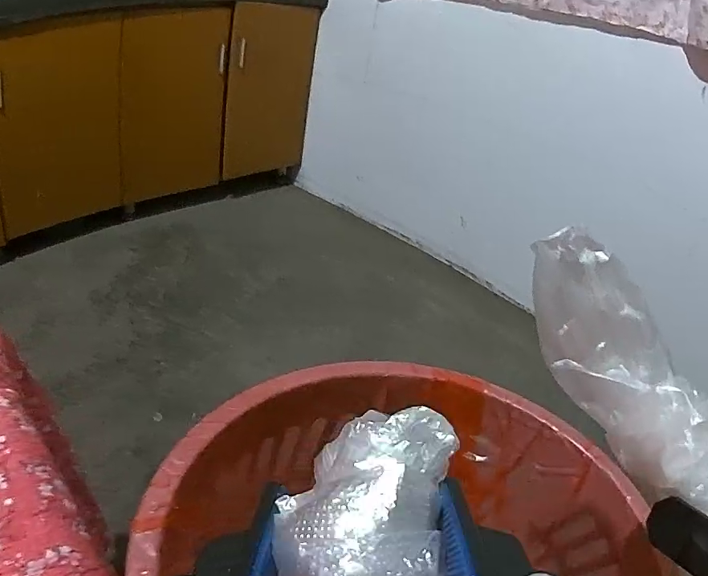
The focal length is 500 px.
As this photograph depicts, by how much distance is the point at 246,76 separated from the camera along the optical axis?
1587mm

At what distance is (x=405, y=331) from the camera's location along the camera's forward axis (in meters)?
1.230

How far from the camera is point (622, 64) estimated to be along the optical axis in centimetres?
98.6

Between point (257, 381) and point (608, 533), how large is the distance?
0.844 m

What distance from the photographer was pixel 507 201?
134.6 centimetres

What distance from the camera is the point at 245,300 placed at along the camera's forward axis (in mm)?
1254

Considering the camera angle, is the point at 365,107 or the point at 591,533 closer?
the point at 591,533

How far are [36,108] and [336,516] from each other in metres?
1.506

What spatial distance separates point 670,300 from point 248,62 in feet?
4.853

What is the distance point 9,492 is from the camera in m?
0.183

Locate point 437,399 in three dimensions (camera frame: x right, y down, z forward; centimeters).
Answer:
(5.4, 7.1, 31.2)

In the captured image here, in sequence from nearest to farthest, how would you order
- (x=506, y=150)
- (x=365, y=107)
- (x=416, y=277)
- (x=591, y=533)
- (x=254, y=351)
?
(x=591, y=533) → (x=254, y=351) → (x=506, y=150) → (x=416, y=277) → (x=365, y=107)

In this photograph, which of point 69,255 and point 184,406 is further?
point 69,255

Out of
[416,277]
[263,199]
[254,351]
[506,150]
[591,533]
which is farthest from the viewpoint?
[263,199]

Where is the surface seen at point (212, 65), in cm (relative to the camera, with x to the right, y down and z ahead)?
(-46.3, -75.1, 148.6)

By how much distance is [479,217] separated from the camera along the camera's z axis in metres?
1.430

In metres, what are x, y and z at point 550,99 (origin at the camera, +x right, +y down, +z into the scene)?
(0.498, -0.508, 1.158)

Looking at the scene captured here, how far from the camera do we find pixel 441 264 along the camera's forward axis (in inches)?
61.99

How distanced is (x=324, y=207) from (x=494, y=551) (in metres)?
1.804

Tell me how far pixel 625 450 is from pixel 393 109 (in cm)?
154.2

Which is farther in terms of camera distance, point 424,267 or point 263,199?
point 263,199

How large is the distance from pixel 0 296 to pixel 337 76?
1308 mm

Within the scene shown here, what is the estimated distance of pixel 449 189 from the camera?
148.1 cm
